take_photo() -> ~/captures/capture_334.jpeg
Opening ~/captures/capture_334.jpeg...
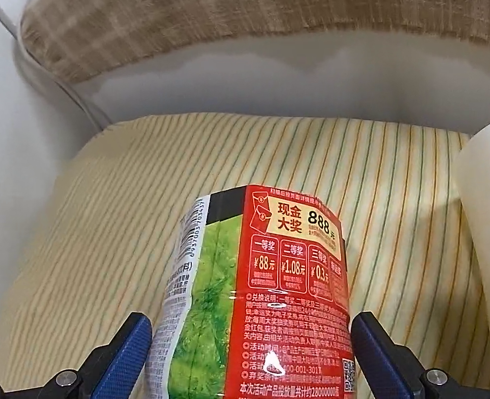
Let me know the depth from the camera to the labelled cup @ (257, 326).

About 8.2 centimetres

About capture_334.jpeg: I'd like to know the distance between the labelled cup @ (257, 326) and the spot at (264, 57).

About 21.5 centimetres

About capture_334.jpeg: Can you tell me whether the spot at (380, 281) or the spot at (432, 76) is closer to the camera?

The spot at (380, 281)

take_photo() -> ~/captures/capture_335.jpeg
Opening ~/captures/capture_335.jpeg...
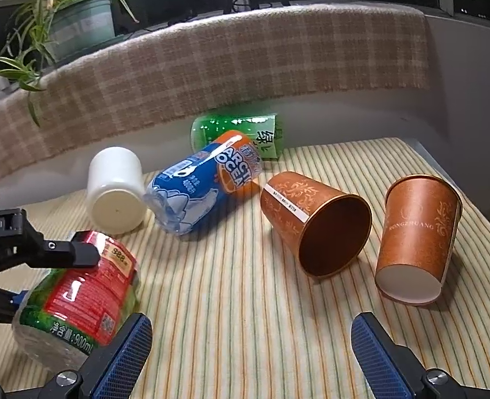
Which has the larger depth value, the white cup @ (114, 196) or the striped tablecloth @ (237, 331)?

The white cup

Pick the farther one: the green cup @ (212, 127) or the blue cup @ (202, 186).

The green cup

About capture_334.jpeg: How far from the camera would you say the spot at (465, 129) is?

About 20.0 centimetres

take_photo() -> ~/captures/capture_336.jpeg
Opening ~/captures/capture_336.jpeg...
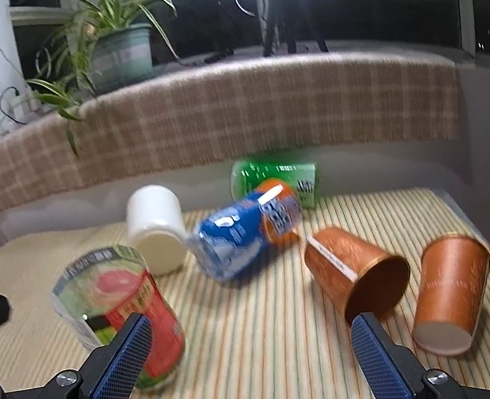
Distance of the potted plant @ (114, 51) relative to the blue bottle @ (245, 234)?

About 42.5 centimetres

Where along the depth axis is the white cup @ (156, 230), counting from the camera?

About 30.1 centimetres

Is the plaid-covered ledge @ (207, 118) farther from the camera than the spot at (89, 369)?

Yes

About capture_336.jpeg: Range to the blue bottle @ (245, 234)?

About 29.2 centimetres

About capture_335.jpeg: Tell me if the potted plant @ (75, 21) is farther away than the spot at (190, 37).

Yes

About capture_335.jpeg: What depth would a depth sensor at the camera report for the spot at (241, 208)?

About 32.6 centimetres

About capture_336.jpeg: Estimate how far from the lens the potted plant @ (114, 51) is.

About 46.7 centimetres

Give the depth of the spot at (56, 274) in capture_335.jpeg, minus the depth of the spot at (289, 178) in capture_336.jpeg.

-20.6 centimetres

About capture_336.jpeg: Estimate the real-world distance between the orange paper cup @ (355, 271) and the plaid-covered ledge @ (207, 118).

About 29.3 centimetres

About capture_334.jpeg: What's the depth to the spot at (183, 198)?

About 22.5 centimetres

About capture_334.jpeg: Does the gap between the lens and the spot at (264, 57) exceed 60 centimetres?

No

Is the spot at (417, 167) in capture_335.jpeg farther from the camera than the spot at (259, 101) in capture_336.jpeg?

No

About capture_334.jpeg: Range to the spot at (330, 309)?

About 9.3 centimetres

